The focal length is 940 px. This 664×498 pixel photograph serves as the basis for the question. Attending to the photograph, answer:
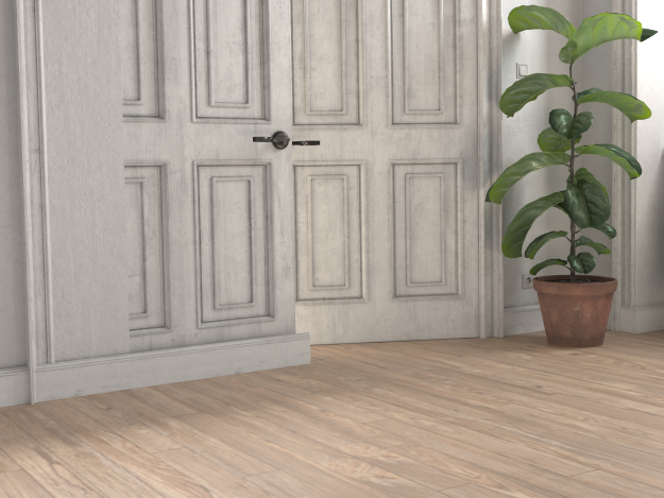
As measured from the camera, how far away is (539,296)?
4563mm

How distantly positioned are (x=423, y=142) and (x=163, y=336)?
1658 mm

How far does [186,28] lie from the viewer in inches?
150

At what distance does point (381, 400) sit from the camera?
11.4 feet

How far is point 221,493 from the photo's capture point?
2464 millimetres

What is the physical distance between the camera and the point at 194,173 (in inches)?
152

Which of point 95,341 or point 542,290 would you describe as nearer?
point 95,341

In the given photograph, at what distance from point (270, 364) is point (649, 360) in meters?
1.65

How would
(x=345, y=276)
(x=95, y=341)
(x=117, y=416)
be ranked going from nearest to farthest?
(x=117, y=416) < (x=95, y=341) < (x=345, y=276)

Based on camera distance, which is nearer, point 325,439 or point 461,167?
point 325,439

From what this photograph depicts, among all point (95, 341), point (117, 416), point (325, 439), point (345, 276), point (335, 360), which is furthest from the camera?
point (345, 276)

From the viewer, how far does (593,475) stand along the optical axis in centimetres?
258

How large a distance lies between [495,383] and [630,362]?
0.75 meters

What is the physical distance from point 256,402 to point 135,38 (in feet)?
4.96

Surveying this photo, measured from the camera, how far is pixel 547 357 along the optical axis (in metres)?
4.24

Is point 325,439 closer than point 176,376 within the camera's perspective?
Yes

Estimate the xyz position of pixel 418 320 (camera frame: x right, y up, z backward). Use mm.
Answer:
(427, -354, -4709)

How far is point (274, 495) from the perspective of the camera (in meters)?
2.44

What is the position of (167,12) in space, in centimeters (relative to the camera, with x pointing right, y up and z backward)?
(-66, 95, -376)

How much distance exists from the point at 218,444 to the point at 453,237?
2.16 meters

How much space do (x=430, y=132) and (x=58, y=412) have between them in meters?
2.28

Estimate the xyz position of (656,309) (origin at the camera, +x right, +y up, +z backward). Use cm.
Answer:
(167, -31, -491)

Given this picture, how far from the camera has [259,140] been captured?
155 inches
